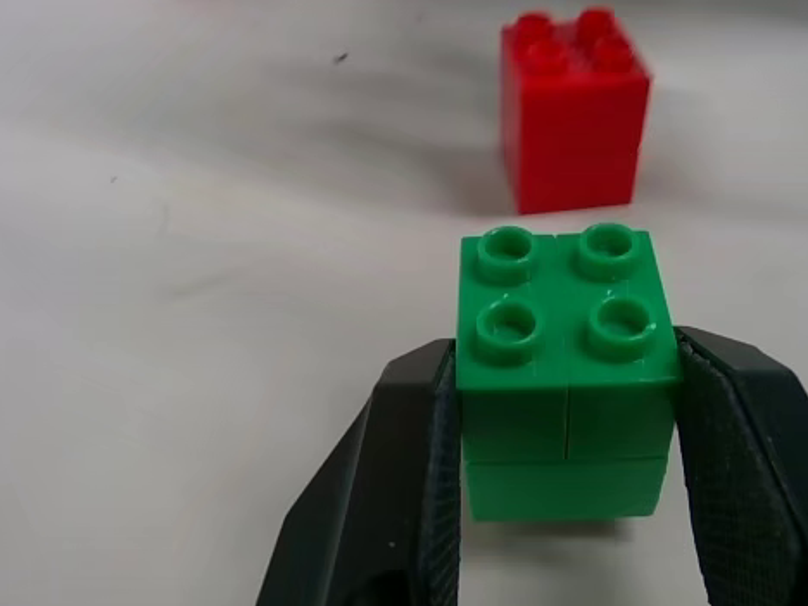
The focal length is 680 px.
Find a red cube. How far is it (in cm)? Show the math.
Position in the image: (575, 80)
Opposite edges: (575, 21), (575, 208)
Size in pixels = 208 - 21 = 187 px
Actual size ≈ 4.5 cm
Depth = focal length * actual size / size in pixels = 680 * 4.5 / 187 = 16.4 cm
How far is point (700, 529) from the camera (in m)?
0.091
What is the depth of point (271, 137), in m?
0.187
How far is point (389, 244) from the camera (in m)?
0.162
